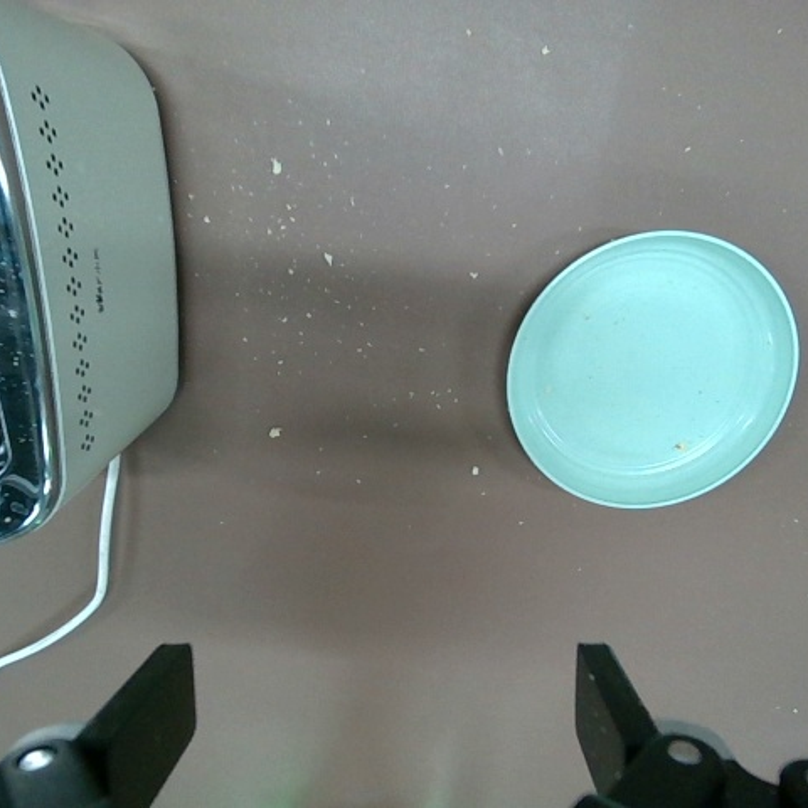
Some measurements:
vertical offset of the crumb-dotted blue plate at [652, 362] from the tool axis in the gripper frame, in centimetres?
7.0 cm up
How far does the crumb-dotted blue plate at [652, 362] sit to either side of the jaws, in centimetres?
16.9 cm right
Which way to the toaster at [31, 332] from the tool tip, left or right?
Left
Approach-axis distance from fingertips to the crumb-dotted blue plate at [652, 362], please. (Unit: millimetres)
~306 mm
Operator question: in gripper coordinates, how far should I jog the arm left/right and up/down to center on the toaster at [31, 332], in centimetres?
15.8 cm left and 8.6 cm up
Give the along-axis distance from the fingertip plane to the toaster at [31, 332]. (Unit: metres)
~0.117 m
